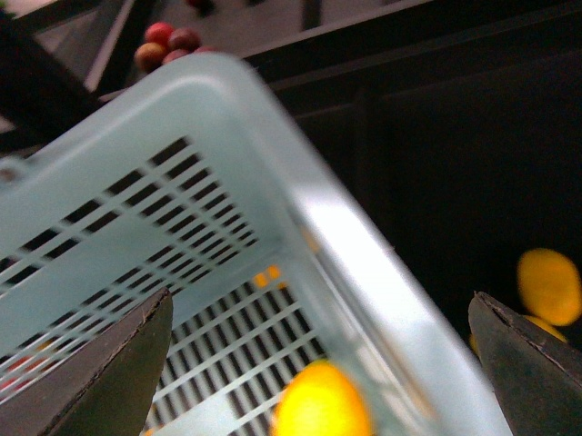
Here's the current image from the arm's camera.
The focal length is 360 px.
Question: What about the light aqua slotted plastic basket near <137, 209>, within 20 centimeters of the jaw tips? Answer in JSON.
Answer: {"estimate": true}

